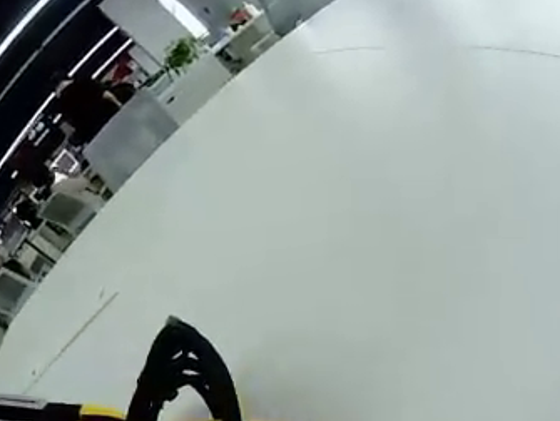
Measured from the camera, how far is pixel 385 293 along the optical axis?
16.4 cm

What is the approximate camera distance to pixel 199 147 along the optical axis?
60.5 cm

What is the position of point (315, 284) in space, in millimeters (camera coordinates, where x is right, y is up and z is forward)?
(20, -42, 198)

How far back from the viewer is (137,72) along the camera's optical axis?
5.278 meters

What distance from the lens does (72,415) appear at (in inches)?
5.26

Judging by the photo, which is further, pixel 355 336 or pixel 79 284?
pixel 79 284

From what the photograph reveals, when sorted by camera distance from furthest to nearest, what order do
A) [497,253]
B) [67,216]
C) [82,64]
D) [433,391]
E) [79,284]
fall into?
[82,64], [67,216], [79,284], [497,253], [433,391]

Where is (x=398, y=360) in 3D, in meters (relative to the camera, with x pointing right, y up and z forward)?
(0.052, -0.061, 0.134)

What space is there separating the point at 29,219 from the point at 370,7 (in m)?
3.679

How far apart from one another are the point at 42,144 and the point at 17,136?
247.9 cm

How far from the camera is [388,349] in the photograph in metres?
0.141

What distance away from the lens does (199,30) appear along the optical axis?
17.985ft

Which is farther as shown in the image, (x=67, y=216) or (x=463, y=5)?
(x=67, y=216)

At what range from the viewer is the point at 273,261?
239 mm

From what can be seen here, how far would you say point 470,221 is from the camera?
16.0 centimetres

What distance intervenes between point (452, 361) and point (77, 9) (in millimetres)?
5796

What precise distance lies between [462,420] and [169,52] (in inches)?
147.71

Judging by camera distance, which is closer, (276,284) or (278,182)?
(276,284)

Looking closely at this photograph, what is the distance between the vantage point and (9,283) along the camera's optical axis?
229.5 centimetres

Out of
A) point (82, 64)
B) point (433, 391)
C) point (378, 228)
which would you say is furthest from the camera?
point (82, 64)

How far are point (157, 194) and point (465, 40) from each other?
1.661 feet

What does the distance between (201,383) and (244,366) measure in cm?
3.9

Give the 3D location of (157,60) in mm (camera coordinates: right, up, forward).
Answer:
(-1862, 2494, 5137)
